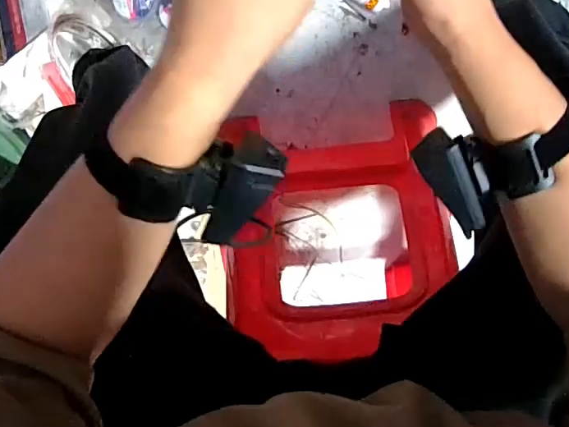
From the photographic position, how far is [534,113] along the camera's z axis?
0.27m

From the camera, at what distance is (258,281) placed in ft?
2.12

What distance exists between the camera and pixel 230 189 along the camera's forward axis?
27.7 cm

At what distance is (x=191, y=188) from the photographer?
0.28 m

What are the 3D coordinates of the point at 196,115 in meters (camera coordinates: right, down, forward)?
(-0.042, -0.047, 0.239)

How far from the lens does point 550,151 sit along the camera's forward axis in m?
0.27

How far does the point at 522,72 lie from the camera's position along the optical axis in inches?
10.17

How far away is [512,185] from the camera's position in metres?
0.29

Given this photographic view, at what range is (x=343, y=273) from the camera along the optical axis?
114.2 centimetres

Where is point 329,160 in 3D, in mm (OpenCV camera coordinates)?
(84, -97, 933)

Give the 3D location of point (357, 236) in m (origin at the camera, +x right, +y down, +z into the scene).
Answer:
(0.159, 0.052, 1.097)

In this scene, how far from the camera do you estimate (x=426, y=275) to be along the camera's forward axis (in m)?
0.64
